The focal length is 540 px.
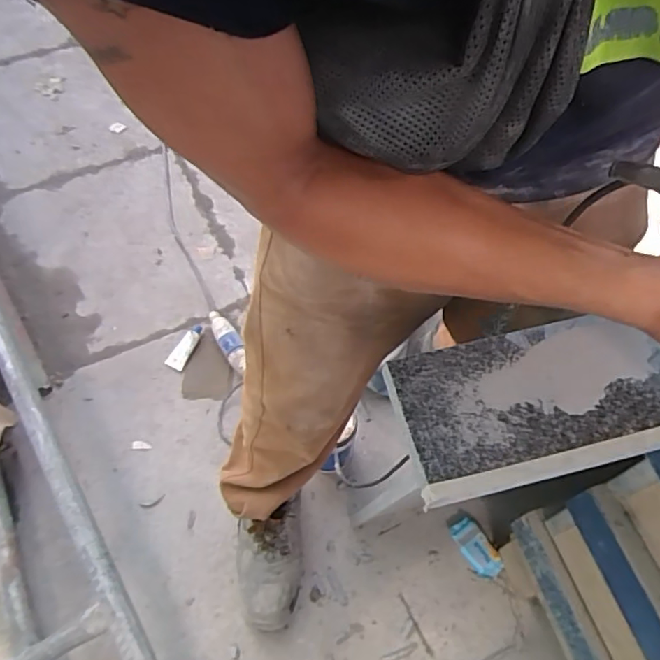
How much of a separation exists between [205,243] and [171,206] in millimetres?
146

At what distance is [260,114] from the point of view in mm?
266

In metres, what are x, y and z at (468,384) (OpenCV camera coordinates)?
(0.094, 0.037, 0.369)

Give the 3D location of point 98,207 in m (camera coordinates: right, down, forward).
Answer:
(-0.584, -0.309, 1.372)

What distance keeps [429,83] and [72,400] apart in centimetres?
108.6

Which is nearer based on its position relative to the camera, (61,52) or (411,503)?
(411,503)

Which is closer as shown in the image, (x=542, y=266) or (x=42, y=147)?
(x=542, y=266)

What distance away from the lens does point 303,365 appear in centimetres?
60.6

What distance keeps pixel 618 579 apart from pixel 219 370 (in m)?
0.821

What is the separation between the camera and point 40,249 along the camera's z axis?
1281 mm

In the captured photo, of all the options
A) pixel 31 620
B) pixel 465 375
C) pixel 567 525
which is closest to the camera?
pixel 465 375

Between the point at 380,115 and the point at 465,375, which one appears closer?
the point at 380,115

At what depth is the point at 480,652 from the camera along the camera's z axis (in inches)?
36.79

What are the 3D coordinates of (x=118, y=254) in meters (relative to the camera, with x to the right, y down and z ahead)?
(-0.513, -0.182, 1.322)

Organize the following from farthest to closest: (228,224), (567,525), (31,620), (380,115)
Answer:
(228,224) > (31,620) > (567,525) > (380,115)

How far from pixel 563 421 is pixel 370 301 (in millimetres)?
243

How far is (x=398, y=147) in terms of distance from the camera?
302 millimetres

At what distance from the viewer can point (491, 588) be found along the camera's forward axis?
98.5 cm

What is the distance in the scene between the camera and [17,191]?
4.411ft

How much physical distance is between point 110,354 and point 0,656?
0.584 meters

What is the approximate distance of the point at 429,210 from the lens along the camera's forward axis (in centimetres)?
32.1

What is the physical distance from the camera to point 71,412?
1121 millimetres

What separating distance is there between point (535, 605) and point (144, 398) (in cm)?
85.7
